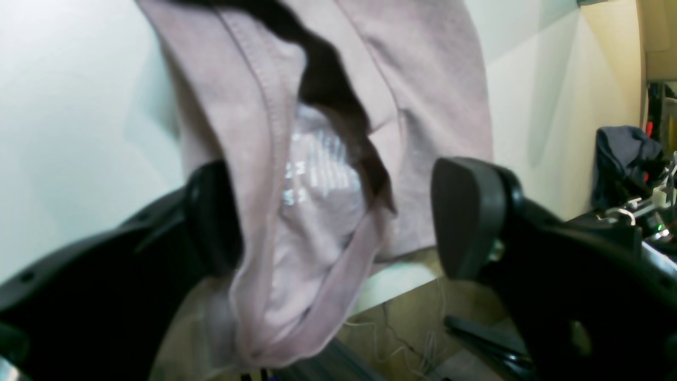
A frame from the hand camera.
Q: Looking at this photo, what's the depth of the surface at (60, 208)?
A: 4.3 inches
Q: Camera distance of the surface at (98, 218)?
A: 4.6 inches
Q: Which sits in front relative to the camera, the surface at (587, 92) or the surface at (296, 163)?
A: the surface at (296, 163)
